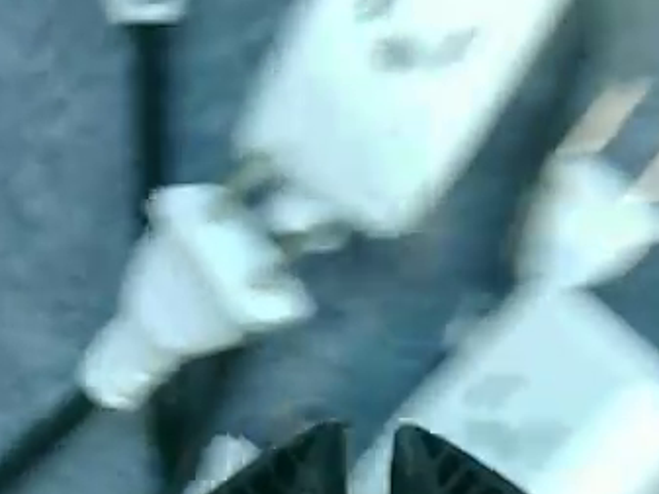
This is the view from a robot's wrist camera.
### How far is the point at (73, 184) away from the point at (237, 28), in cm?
Around 3.7 centimetres

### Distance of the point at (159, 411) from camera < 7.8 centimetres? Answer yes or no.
No

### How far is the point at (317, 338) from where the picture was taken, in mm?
Around 152 millimetres

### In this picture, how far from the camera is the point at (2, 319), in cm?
Around 15.5 centimetres

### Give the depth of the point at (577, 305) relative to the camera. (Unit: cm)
Around 12.6 centimetres

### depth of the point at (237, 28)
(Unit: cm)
Around 14.4 centimetres

